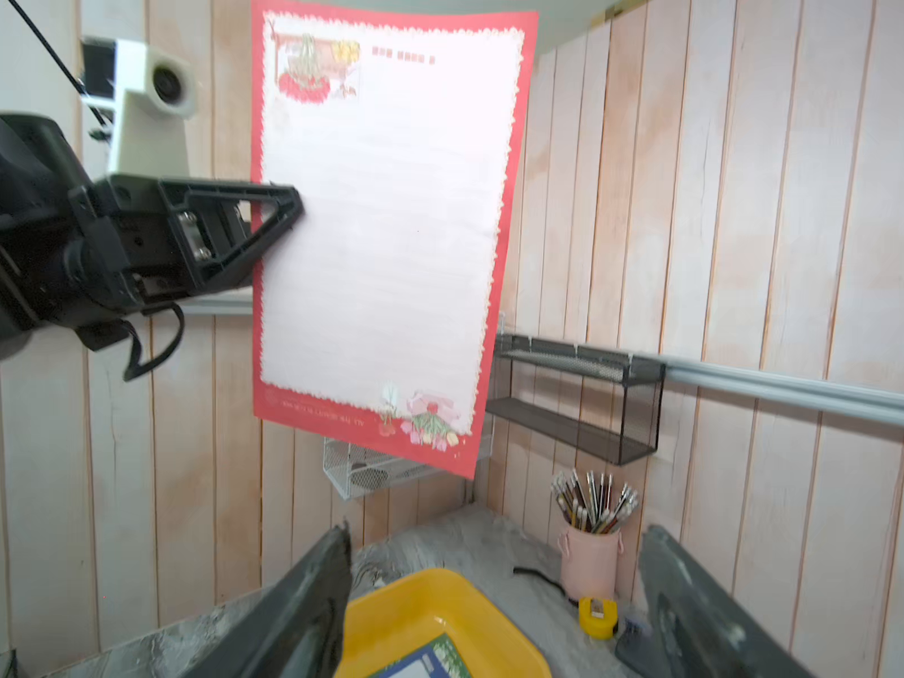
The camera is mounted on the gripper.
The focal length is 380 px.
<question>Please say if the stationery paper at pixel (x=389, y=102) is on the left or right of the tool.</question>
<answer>left</answer>
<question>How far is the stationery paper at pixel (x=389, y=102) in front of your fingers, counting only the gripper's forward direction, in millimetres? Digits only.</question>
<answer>191</answer>
